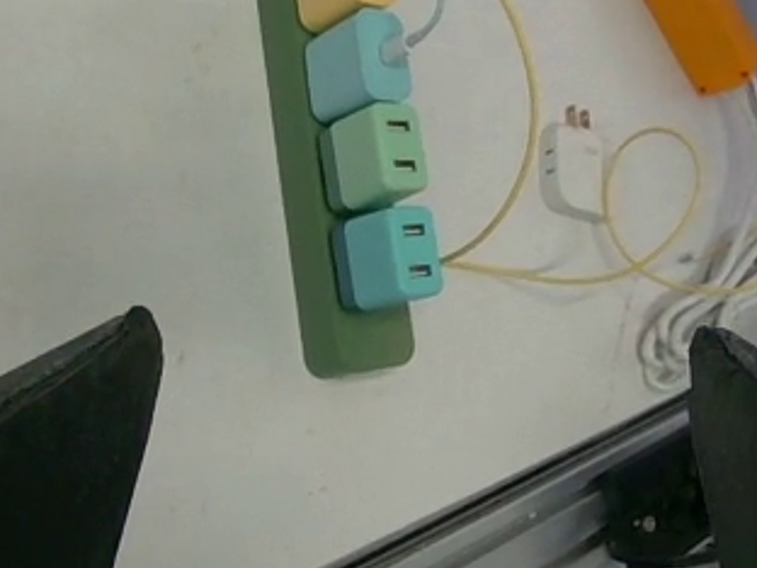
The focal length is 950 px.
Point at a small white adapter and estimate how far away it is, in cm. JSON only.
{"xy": [568, 144], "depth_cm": 60.2}
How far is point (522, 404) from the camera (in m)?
0.544
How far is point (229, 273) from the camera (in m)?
0.433
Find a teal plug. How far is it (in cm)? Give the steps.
Pixel: (384, 248)
Opposite edges: (377, 213), (395, 304)
Size in the image = √((395 − 377)² + (304 − 213)²) = 93 px
Real size ≈ 4.0 cm
Distance = focal length × real size ÷ size in the image = 950 × 4.0 ÷ 93 = 40.9 cm
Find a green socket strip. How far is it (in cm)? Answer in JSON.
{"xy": [343, 343], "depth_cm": 43.4}
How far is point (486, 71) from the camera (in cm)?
57.7
